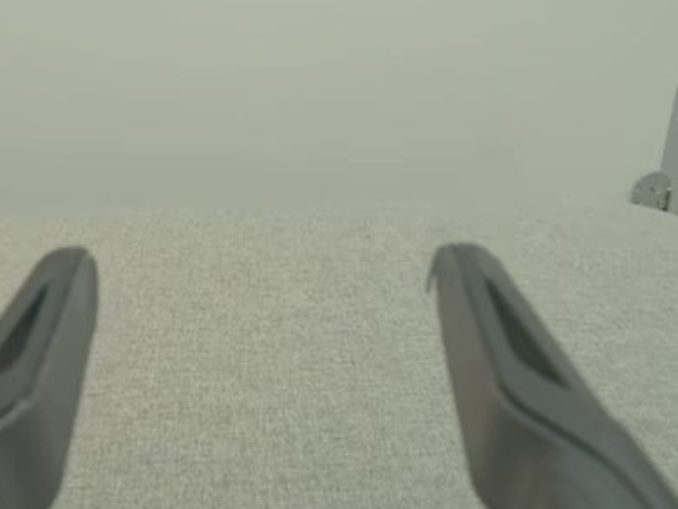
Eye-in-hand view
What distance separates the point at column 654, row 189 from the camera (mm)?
Close to 839 millimeters.
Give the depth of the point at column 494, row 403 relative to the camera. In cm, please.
I'd estimate 8.8 centimeters.
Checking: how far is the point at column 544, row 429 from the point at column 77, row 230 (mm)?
Best guess: 390 millimeters.
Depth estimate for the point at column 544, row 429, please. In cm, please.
Its depth is about 8.3 centimeters.
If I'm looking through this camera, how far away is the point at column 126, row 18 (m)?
About 0.702 meters.
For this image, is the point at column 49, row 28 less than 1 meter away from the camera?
Yep
